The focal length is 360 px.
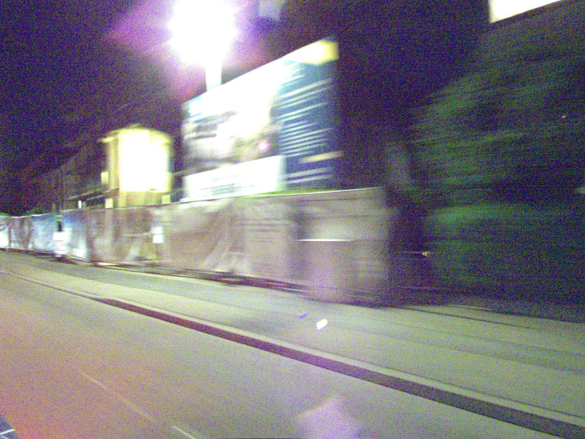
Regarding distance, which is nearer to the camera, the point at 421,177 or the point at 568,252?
the point at 568,252

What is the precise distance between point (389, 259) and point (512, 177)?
94.2 inches

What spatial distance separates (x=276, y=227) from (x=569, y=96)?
16.5 feet

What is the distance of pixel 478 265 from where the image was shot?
234 inches

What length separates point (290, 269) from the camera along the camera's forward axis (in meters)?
7.41

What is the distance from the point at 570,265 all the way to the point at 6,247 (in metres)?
25.4

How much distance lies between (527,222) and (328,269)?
118 inches

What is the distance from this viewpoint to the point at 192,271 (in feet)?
30.4

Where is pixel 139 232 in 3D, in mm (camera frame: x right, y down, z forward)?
(-4508, 385, 10417)

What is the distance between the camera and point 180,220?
9.41 metres

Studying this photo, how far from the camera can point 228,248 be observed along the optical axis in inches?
331

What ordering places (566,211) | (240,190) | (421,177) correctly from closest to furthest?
(566,211) < (240,190) < (421,177)

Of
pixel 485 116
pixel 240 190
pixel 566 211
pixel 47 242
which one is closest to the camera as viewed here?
pixel 566 211

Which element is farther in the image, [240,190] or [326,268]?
[240,190]

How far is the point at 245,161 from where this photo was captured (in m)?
8.92

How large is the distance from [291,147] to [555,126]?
15.2ft

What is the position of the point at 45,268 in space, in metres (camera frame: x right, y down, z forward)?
(-8.55, 1.66, 12.04)

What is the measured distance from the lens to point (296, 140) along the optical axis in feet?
26.2

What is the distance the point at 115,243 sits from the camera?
11.2m

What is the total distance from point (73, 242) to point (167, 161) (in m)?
4.66

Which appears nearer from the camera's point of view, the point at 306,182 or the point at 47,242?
the point at 306,182

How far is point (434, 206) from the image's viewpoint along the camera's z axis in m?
7.93

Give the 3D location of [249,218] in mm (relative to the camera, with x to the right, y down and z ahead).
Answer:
(-994, -27, 8247)
